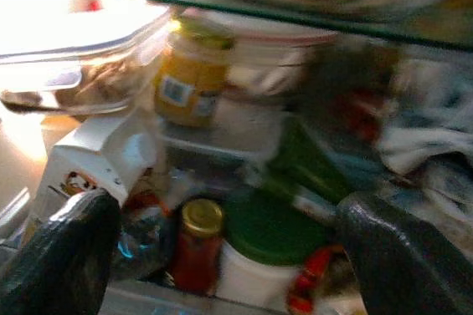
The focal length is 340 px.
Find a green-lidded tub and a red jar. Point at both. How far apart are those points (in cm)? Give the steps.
Green-lidded tub: pixel (263, 256), depth ≈ 29.6 cm
Red jar: pixel (198, 246), depth ≈ 30.2 cm
Offset in the image plane ≈ 5.7 cm
Depth offset = 30.2 − 29.6 = 0.6 cm
Straight-line distance = √(offset in the image plane² + depth offset²) = √(5.7² + 0.6²) = 5.7 cm
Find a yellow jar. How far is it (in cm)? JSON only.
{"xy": [192, 71], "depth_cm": 29.8}
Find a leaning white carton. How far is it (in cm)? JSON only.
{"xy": [95, 175], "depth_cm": 26.2}
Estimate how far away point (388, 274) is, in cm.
7.4
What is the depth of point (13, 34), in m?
0.257
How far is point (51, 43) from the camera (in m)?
0.251
